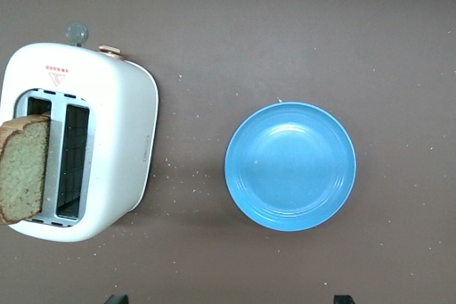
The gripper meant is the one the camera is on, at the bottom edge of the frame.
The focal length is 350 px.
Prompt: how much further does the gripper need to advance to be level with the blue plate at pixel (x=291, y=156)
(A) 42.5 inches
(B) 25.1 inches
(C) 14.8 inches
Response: (C)

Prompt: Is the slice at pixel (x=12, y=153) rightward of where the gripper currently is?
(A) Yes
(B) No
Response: (B)

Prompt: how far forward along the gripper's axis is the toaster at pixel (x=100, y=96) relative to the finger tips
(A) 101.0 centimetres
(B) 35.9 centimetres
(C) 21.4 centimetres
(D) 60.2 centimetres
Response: (C)

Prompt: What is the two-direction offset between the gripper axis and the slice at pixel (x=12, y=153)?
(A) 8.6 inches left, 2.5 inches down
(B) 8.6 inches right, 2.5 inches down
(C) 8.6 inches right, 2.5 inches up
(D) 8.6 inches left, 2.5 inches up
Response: (D)

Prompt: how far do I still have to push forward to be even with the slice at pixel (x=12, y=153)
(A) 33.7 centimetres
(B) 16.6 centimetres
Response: (B)

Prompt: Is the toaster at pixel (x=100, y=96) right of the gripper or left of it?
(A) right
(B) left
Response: (B)

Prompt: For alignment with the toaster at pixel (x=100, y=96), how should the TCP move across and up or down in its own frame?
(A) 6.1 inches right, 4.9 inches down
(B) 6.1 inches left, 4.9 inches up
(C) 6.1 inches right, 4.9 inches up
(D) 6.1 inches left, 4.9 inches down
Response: (B)

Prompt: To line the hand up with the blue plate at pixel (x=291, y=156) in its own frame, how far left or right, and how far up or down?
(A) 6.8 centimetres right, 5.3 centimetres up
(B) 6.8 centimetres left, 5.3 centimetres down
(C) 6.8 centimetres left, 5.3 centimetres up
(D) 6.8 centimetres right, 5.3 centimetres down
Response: (A)

